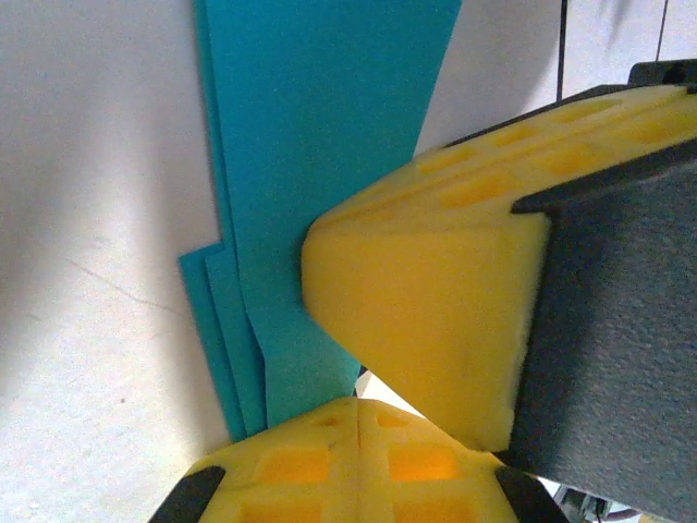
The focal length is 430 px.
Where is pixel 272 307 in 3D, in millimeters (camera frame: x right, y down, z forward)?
(-12, 7, 73)

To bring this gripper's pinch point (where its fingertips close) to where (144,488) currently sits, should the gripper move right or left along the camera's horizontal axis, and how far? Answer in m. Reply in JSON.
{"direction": "left", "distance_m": 0.033}

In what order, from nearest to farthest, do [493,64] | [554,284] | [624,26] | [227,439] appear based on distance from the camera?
[554,284] → [227,439] → [493,64] → [624,26]

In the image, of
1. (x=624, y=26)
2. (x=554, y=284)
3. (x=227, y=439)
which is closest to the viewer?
(x=554, y=284)

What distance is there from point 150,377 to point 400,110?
2.45 inches

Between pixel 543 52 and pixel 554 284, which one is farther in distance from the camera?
pixel 543 52

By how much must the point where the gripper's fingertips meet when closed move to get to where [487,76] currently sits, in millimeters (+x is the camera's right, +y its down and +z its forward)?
(32, -79, 8)

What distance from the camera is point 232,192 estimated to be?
6.3 cm

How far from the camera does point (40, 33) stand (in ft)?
0.145

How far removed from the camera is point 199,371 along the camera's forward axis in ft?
0.221

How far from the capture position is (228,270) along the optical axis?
6.6cm

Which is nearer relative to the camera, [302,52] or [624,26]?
[302,52]

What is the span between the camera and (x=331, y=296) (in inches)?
2.74

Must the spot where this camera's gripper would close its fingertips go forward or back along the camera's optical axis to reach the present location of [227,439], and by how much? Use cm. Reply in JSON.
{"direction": "back", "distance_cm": 1.9}

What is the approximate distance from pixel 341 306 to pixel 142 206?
32 mm

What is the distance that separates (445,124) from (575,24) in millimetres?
69

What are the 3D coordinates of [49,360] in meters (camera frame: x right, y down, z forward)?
(-0.036, 0.012, 0.052)

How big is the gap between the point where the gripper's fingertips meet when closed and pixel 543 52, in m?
0.109

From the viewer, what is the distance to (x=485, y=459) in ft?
0.218

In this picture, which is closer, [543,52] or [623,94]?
[623,94]

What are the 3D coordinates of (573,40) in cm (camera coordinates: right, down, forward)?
(6.8, -6.7, 12.8)

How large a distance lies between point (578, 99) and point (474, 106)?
0.022 metres

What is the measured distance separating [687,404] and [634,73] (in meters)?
0.092

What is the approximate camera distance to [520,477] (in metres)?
0.062

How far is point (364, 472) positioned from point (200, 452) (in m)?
0.028

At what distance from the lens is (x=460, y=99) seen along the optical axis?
0.316 feet

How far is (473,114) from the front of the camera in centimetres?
10.1
